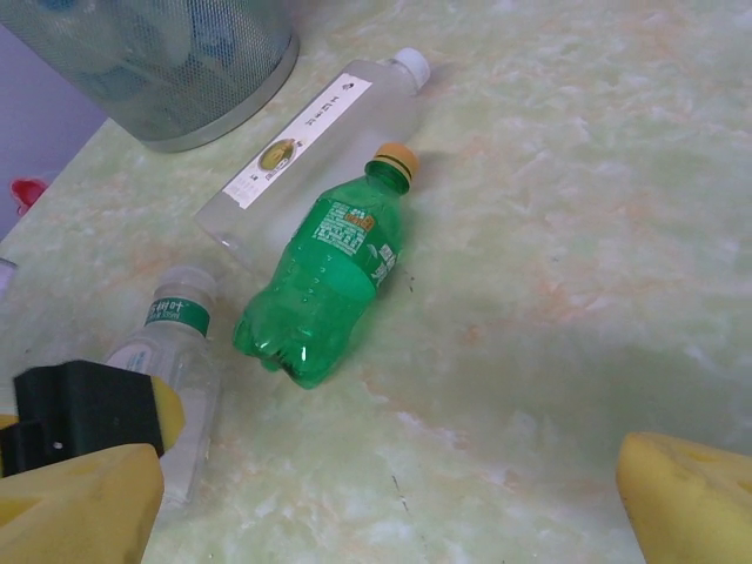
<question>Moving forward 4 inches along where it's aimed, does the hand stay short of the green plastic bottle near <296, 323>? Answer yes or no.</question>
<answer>yes</answer>
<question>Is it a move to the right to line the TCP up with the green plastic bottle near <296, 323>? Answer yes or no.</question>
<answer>no</answer>
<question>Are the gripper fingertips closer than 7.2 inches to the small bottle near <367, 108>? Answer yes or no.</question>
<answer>no</answer>
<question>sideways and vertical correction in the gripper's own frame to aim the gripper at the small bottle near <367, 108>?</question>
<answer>left: 0.4 inches, then up: 1.9 inches</answer>
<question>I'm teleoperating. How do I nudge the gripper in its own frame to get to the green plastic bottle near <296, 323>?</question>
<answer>left: 1.8 inches, then down: 1.9 inches, then forward: 5.5 inches</answer>
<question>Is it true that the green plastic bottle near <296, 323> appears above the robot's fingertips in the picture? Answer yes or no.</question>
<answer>yes</answer>
